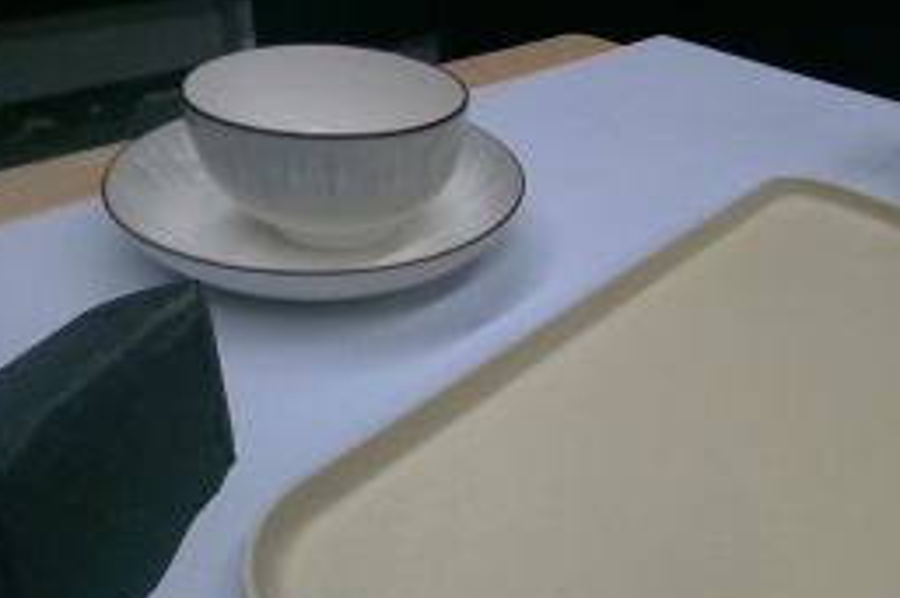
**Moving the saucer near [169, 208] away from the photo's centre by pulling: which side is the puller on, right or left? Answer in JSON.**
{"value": "left"}

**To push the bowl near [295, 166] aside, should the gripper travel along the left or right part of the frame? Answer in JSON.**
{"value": "left"}

